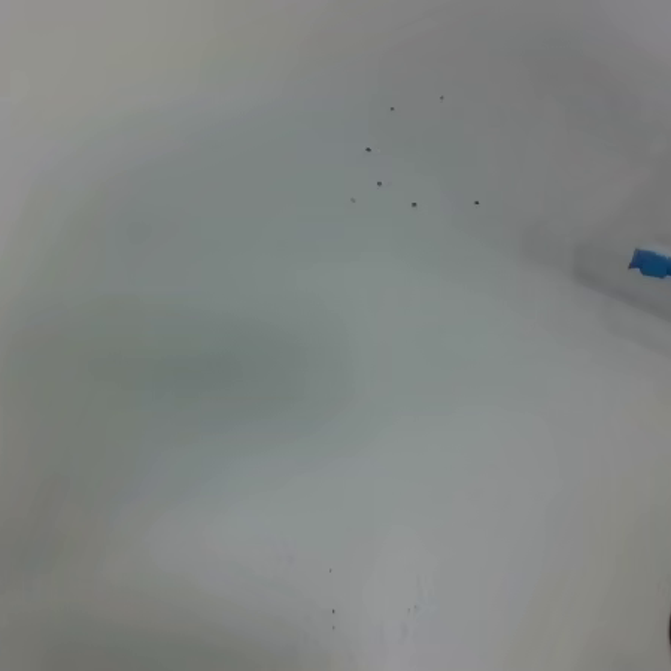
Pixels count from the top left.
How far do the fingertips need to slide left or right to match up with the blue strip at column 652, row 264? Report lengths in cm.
right: 17.4 centimetres
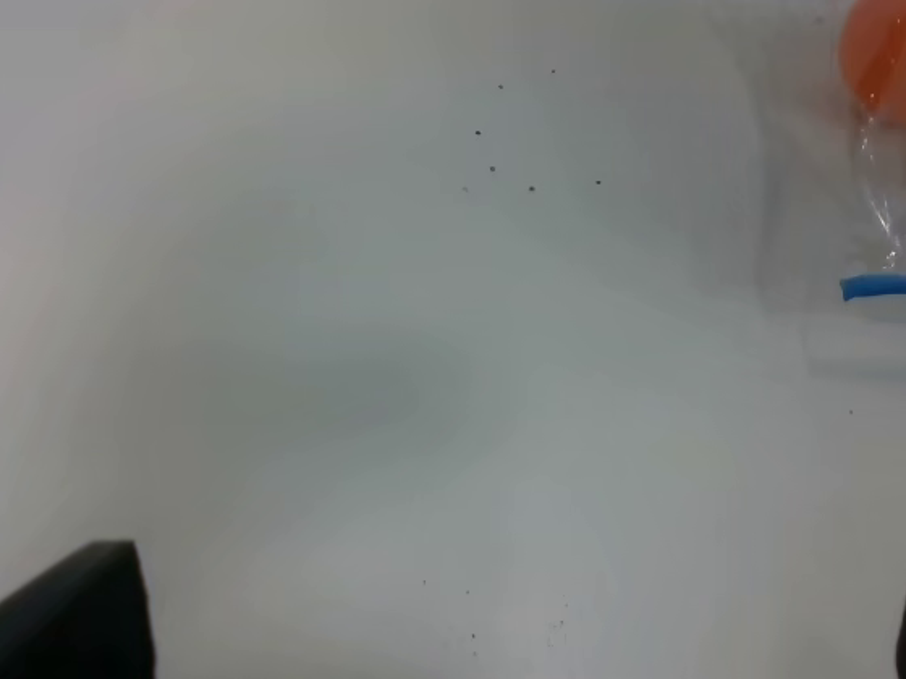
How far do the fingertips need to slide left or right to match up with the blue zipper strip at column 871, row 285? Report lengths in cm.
right: 16.8 centimetres
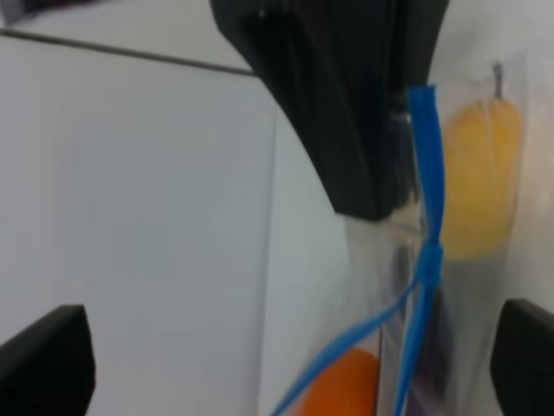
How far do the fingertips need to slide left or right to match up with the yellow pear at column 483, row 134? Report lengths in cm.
right: 10.2 centimetres
